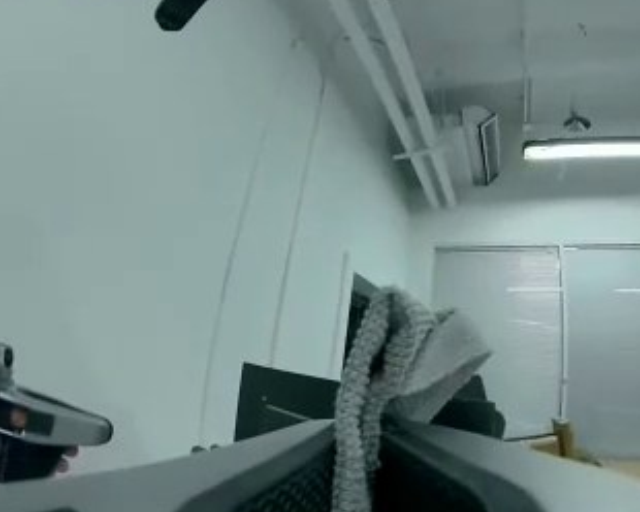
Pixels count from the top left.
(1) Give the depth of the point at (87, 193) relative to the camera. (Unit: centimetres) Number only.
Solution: 74.1
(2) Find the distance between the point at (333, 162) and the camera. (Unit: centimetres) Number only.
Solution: 181.8
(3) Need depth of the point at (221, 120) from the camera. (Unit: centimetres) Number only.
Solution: 112.7
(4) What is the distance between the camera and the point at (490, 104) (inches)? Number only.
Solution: 97.6
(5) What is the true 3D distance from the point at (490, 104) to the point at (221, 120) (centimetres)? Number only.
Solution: 251.3
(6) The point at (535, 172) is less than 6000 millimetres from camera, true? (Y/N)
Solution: Y.
